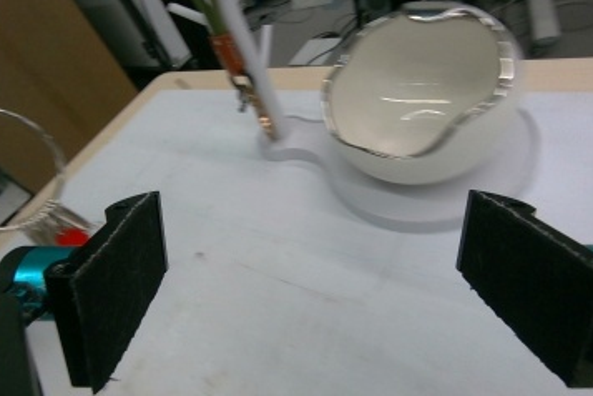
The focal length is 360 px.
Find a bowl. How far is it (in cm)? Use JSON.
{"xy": [422, 90], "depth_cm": 30.3}
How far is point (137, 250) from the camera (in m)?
0.082
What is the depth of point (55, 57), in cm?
159.8
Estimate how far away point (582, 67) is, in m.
0.343
